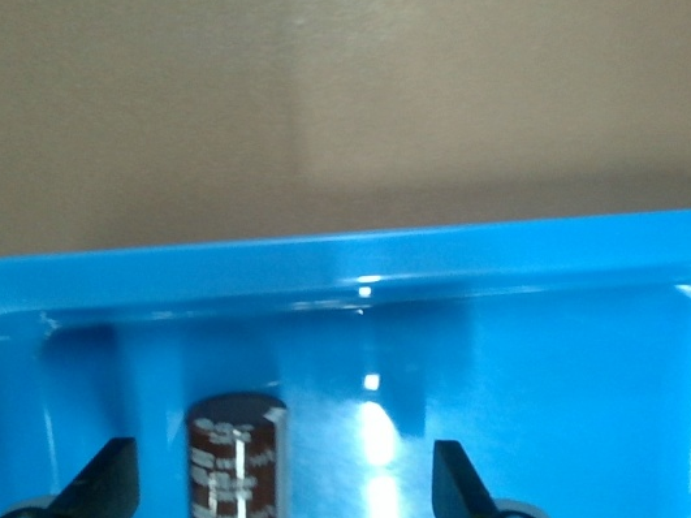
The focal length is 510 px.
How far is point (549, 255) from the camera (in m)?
0.128
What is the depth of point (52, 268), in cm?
12.1
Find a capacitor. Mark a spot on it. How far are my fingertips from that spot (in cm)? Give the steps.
Where the fingertips would meet: at (284, 472), depth ~ 16.4 cm
Capacitor: at (238, 474), depth ~ 13.5 cm
Forward = object depth - fingertip depth = 13.5 - 16.4 = -2.9 cm
Right of the fingertips ~ -1.0 cm
Down from the fingertips ~ -1.1 cm
Straight-line distance = sqrt(forward**2 + right**2 + down**2) = sqrt((-2.9)**2 + (-1.0)**2 + (-1.1)**2) = 3.3 cm
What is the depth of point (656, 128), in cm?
15.7
